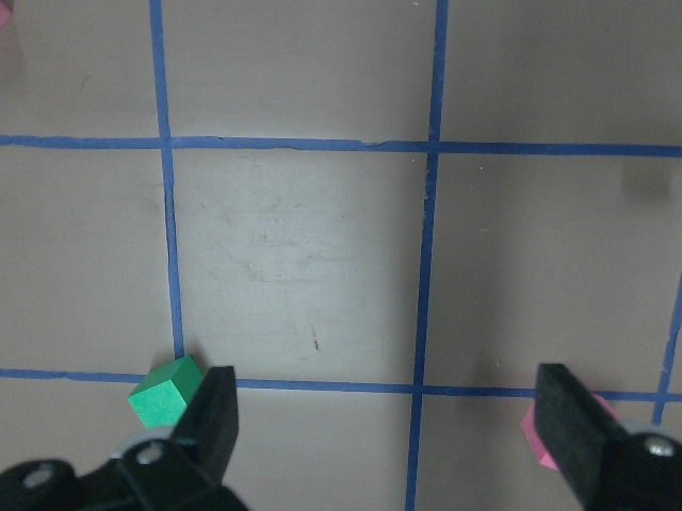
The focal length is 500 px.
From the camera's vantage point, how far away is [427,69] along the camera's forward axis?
1.389 ft

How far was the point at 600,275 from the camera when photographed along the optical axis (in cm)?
46.3

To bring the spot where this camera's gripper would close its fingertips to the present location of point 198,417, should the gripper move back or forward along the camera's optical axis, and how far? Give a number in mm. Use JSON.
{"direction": "back", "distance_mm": 45}

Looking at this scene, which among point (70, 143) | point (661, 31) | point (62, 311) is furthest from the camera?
point (62, 311)

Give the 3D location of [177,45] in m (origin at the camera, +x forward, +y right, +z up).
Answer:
(0.426, -0.148, 0.179)

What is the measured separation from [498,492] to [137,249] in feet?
1.456

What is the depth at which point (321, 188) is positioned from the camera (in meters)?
0.453

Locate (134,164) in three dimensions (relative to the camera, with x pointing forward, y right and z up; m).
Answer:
(0.454, -0.196, 0.082)

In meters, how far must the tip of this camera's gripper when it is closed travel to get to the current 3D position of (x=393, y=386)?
0.356

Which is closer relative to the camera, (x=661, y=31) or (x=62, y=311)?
(x=661, y=31)

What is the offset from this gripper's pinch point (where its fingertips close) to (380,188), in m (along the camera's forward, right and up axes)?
(0.292, 0.017, 0.097)

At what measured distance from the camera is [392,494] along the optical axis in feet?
1.747

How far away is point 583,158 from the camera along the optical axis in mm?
436

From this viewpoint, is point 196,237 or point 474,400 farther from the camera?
point 474,400

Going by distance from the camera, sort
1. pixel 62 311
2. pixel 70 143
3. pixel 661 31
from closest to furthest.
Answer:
1. pixel 661 31
2. pixel 70 143
3. pixel 62 311

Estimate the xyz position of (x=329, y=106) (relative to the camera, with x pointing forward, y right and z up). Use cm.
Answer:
(43.4, -1.7, 12.8)

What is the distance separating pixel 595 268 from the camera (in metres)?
0.461

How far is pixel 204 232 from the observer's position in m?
0.467

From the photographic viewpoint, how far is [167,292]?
0.484 meters

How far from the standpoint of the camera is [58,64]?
0.434 m

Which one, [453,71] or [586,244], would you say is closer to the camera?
[453,71]

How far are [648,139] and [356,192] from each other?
257mm

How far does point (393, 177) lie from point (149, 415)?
0.314m

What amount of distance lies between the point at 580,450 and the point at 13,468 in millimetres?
119

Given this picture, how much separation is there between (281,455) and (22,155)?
0.385 meters

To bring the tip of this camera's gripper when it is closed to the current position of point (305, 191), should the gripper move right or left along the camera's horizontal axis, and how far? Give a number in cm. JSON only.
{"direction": "left", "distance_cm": 5.2}

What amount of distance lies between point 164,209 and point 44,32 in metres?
0.179
